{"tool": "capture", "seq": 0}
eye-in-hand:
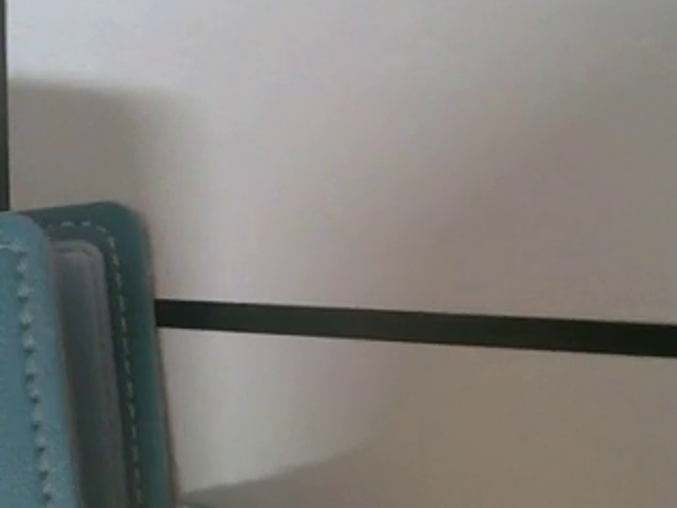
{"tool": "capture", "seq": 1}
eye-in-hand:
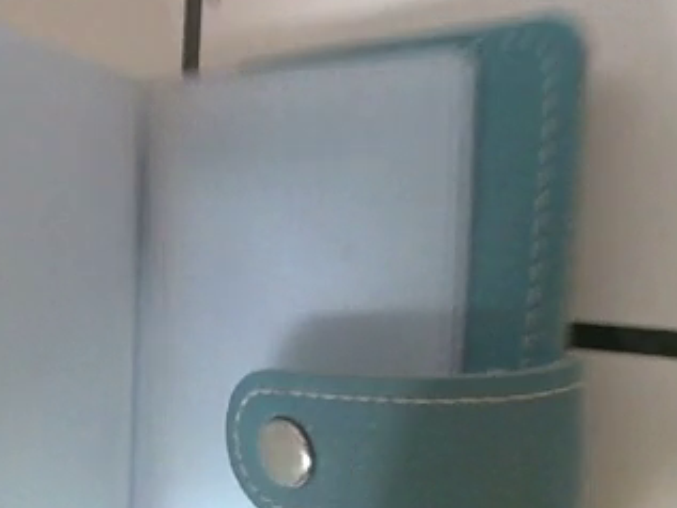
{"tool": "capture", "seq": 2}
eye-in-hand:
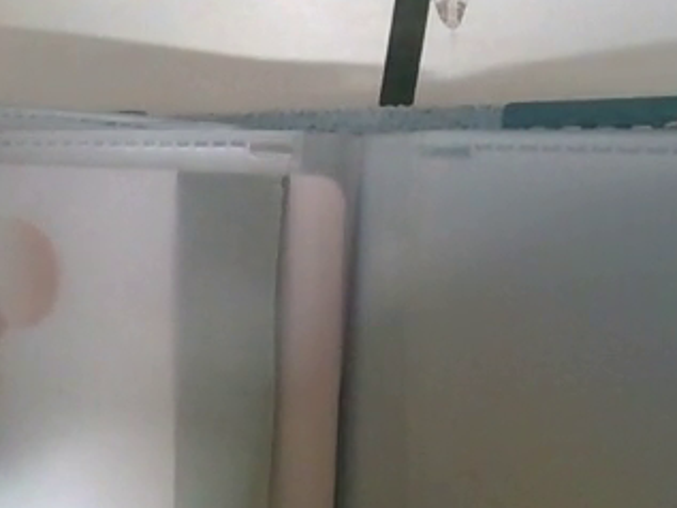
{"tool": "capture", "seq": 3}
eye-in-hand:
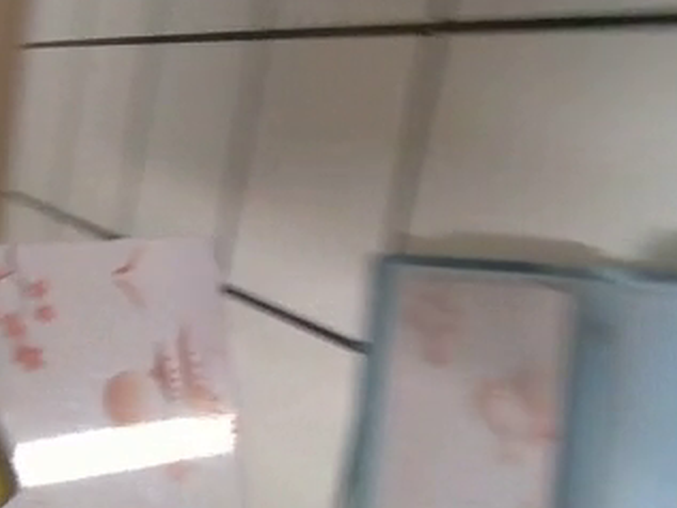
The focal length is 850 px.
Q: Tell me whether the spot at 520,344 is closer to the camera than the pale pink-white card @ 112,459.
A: No
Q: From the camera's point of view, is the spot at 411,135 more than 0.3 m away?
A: No
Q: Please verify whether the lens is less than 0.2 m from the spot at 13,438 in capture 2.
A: Yes
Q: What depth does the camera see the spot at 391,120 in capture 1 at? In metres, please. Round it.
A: About 0.12 m
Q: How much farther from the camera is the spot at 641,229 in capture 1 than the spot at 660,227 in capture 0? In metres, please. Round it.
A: 0.02 m
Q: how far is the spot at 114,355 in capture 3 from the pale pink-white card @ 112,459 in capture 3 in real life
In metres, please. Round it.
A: About 0.02 m
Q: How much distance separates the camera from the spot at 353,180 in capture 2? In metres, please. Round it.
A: About 0.08 m
